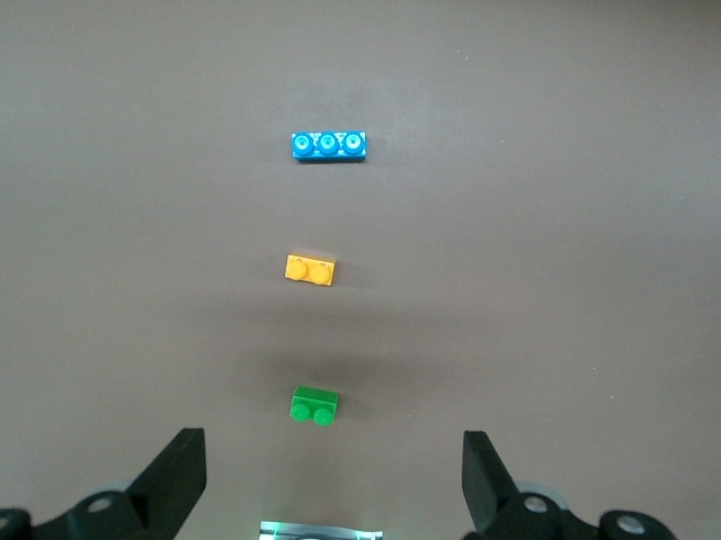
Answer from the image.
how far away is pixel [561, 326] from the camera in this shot ~637 millimetres
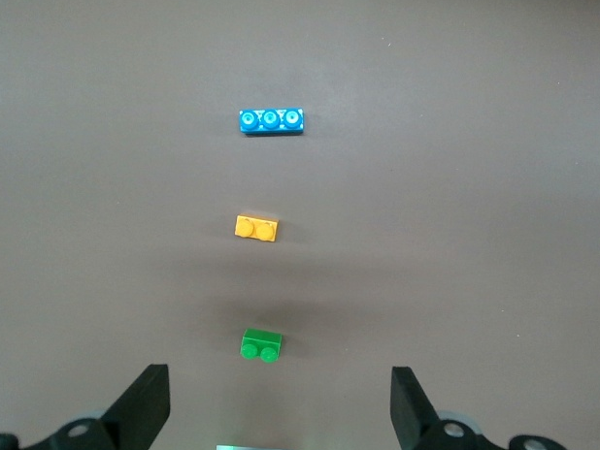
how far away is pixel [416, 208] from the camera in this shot ~614 millimetres
